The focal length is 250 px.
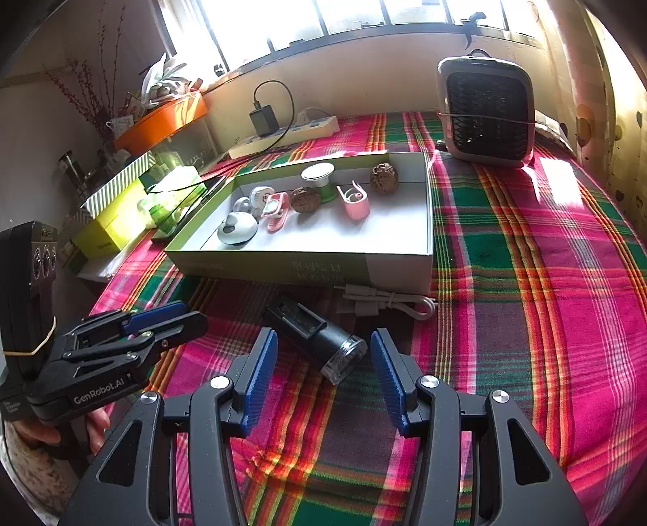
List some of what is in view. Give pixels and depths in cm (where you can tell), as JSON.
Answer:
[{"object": "small fan heater", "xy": [487, 109], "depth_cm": 17.7}, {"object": "white cable", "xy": [384, 306]}, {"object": "shallow green-and-white box", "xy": [307, 269], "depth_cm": 16.2}]

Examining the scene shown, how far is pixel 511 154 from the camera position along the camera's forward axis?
0.640 feet

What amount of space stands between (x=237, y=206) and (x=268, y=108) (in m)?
0.338

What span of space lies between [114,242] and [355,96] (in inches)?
23.79

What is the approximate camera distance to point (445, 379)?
111 mm

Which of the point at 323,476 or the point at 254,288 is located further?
the point at 254,288

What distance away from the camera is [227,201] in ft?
0.965

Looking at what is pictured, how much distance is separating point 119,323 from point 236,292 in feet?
0.353

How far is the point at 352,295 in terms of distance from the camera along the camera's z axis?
151 millimetres

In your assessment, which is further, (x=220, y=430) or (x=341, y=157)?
(x=341, y=157)

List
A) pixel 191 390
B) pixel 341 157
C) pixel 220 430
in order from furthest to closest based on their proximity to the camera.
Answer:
pixel 341 157 → pixel 191 390 → pixel 220 430

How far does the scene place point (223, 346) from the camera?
0.166 m

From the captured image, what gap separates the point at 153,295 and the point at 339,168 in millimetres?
254

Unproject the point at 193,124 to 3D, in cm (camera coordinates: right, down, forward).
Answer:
(-33.7, -38.6, 50.8)

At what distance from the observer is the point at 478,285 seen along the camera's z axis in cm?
14.0

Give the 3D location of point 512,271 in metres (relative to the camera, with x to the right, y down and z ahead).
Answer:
(0.133, 0.000, 0.137)

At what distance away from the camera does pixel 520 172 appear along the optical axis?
0.209 meters

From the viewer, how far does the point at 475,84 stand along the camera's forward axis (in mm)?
165
